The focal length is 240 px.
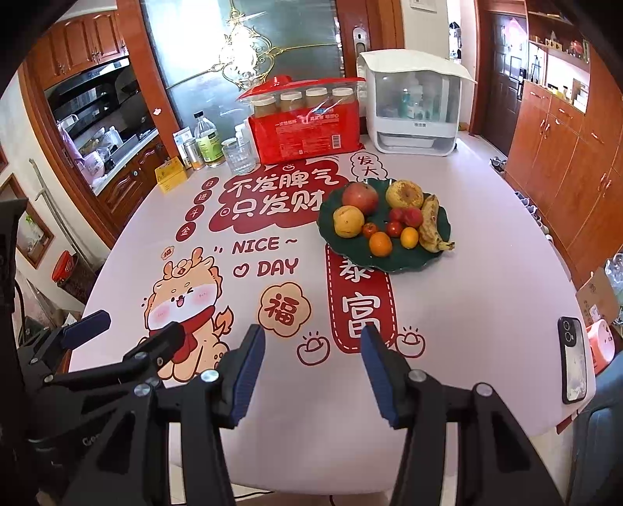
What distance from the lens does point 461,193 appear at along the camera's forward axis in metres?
0.455

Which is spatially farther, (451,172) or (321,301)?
(451,172)

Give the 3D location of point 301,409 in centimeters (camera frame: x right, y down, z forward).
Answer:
(-1.3, 17.5, 25.7)

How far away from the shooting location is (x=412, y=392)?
68 millimetres

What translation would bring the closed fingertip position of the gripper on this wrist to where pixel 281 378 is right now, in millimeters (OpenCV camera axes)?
(-41, 107, 154)

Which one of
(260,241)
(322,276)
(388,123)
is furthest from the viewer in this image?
(388,123)

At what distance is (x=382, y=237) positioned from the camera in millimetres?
350

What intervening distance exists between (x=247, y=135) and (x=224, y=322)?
527mm

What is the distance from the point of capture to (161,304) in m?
0.377

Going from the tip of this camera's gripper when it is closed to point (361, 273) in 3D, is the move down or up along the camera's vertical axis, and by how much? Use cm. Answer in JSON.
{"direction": "up", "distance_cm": 2.8}

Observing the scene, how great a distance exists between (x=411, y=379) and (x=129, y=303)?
0.530 metres

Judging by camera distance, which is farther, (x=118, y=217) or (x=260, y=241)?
(x=118, y=217)

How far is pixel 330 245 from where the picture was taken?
0.373m

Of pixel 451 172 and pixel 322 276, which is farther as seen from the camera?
pixel 451 172

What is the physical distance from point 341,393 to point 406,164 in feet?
1.803

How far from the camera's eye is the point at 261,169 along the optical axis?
61.1cm

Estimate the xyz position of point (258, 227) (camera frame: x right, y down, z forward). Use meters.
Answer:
(-0.108, -0.081, 0.462)

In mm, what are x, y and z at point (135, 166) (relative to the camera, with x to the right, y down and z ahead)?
(-1287, -735, 1258)

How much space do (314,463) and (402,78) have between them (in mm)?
751

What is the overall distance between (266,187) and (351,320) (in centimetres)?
39.1

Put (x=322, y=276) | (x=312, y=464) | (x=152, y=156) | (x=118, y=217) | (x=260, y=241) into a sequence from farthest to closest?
(x=152, y=156), (x=118, y=217), (x=260, y=241), (x=322, y=276), (x=312, y=464)

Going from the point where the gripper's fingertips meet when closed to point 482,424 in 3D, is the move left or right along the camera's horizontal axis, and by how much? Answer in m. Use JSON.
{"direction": "right", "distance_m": 0.051}

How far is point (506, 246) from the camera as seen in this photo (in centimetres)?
35.2

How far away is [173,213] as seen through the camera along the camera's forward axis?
0.554 meters

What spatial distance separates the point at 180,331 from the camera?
13.4 centimetres

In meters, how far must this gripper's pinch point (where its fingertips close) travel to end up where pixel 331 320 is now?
0.200

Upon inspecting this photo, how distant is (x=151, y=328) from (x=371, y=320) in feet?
1.237
